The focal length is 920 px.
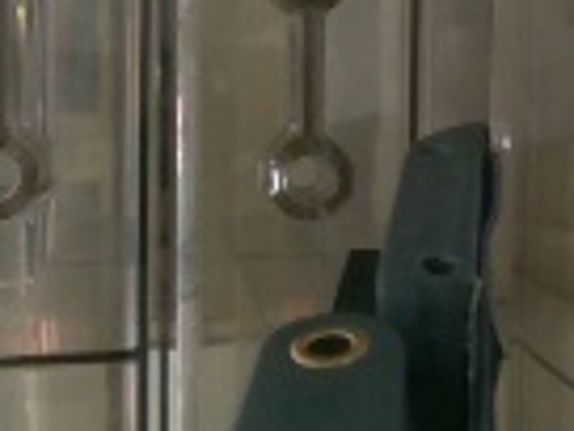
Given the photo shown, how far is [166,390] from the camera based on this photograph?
117 millimetres

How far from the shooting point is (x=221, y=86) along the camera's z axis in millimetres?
118

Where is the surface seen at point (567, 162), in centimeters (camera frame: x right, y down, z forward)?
(2.9, -0.5, 9.2)

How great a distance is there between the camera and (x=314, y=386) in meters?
0.06

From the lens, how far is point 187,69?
0.383ft

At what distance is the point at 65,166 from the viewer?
4.56 inches

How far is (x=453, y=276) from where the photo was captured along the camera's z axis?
71 mm

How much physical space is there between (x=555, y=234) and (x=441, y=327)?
0.03 metres

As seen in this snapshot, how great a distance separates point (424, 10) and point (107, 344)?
57 millimetres

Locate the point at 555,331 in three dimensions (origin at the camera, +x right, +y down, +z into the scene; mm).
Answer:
(28, 12, 94)

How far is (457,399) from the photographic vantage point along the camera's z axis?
0.07m

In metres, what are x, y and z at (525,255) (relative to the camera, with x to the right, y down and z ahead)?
(0.025, 0.004, 0.095)

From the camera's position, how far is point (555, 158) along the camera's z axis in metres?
0.09

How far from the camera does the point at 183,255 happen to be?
12.1cm

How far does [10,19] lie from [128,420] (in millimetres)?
48

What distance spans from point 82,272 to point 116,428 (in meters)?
0.02
